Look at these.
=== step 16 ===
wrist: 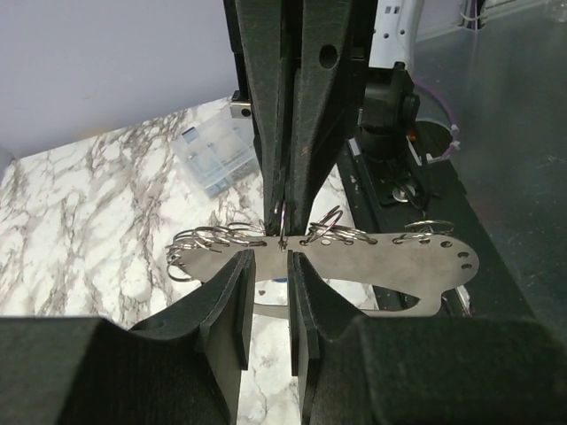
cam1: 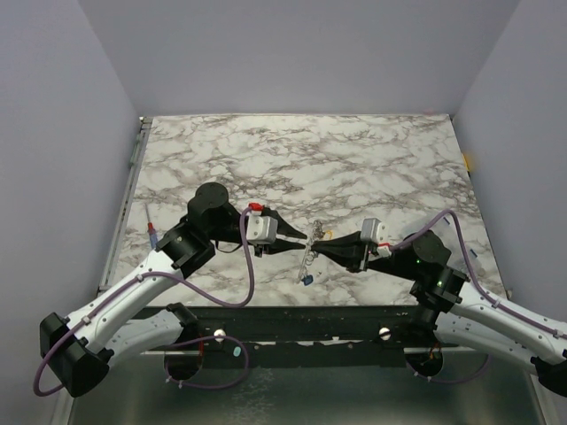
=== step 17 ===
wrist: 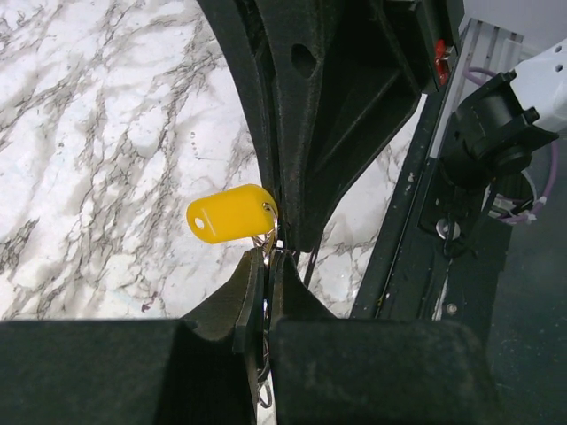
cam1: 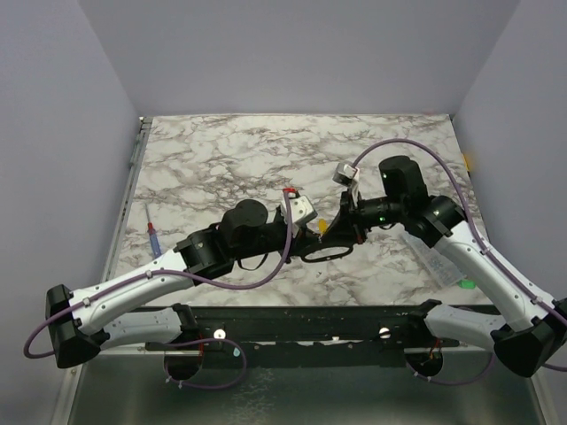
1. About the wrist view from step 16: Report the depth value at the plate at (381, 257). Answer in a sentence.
The photo places the plate at (381, 257) at a depth of 0.158 metres.
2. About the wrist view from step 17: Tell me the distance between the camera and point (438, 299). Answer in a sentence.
Measured from the camera, point (438, 299) is 0.403 metres away.
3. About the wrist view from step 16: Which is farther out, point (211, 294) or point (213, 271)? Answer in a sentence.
Given point (211, 294) and point (213, 271), the farther one from the lens is point (213, 271).
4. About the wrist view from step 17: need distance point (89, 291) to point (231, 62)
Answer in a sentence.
distance from point (89, 291) to point (231, 62) is roughly 0.355 metres
